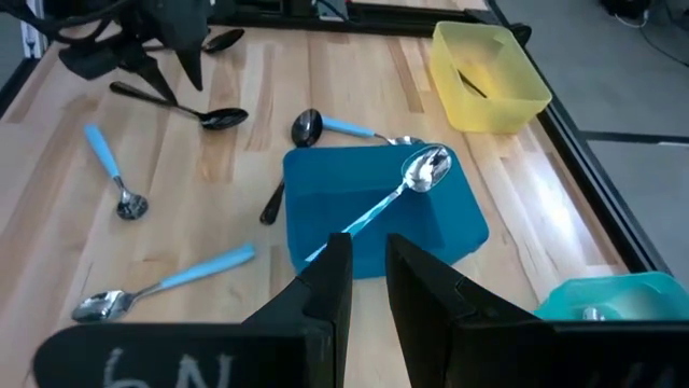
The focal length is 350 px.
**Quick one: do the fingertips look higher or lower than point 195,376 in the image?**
Higher

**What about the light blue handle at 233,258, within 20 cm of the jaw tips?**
No

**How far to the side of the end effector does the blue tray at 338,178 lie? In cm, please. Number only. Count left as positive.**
+1.5

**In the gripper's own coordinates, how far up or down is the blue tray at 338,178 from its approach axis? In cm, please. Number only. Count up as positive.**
-6.7

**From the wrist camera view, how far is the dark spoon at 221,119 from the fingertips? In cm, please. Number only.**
38.5

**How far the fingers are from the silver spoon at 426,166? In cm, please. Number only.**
27.5

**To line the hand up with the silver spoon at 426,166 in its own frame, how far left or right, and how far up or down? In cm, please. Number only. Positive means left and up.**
-7.8, -4.8

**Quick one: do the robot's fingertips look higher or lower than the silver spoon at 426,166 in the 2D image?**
Lower

